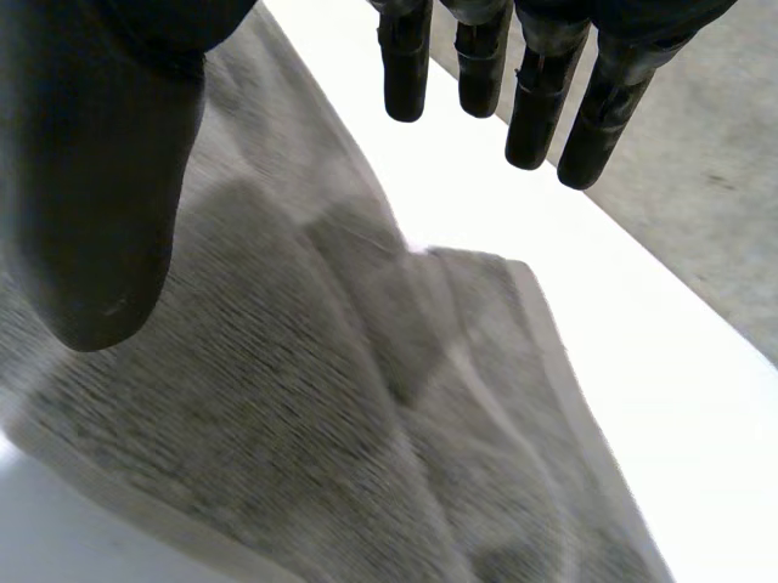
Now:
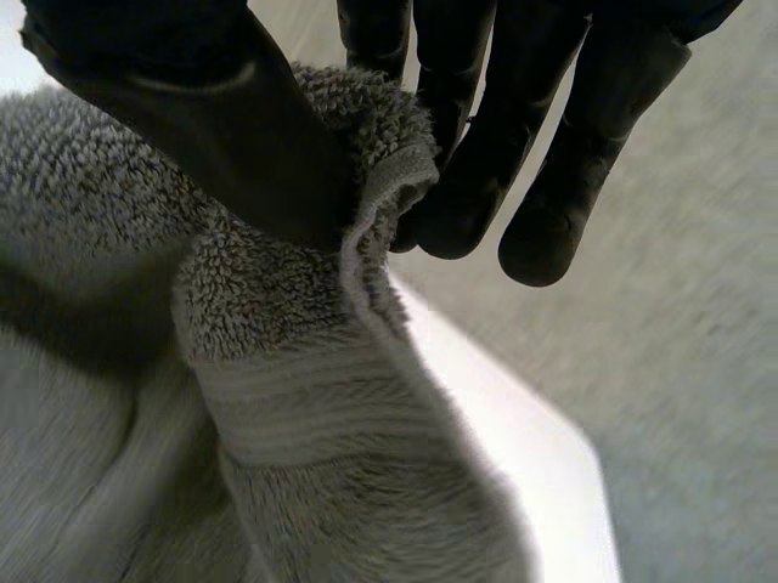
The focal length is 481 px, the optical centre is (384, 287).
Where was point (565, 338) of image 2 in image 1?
[777, 260]
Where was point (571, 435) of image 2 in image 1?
[766, 369]
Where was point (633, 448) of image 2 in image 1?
out of view
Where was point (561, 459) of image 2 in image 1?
[760, 393]
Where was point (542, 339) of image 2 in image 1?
[744, 260]
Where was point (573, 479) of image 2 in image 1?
[775, 416]
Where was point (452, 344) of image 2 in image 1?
[637, 258]
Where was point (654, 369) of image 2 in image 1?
out of view
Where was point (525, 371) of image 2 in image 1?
[714, 294]
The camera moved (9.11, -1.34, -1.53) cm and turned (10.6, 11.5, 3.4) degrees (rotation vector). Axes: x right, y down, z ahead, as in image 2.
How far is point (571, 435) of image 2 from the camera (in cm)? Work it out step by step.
Match in image 1: (766, 369)
Lens distortion: small
Corrected for the turn = (766, 369) rotated by (-10.6, -11.5, -3.4) degrees = (647, 429)
Parallax in x = 647 − 571 = 76 px
Pixels from centre = 647 − 384 = 263 px
Depth = (focal length × move right − pixels from centre × move ahead) ÷ parallax = (481 × 9.11 − 263 × (-1.53)) ÷ 76 = (4381.91 − (-402.39)) ÷ 76 = 4784.3 ÷ 76 = 63.0 cm
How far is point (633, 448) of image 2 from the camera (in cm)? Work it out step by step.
Match in image 1: out of view, so can't triangulate
Depth by eye ≈ 64.3 cm
